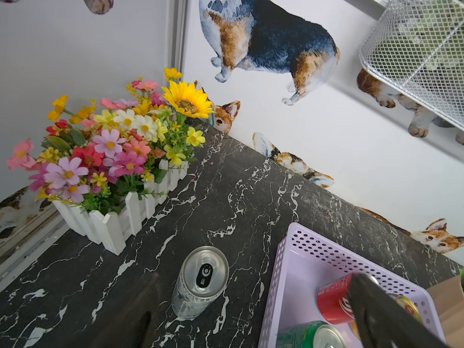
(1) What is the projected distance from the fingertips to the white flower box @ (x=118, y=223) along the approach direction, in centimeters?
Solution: Approx. 15.8 cm
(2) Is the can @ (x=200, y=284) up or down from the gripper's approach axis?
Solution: Down
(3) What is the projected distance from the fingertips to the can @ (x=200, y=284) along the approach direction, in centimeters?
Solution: Approx. 8.1 cm
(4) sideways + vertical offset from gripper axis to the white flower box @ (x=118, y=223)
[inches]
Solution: 7.8 in left, 3.9 in down
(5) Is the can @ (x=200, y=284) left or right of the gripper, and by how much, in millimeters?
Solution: 64 mm left
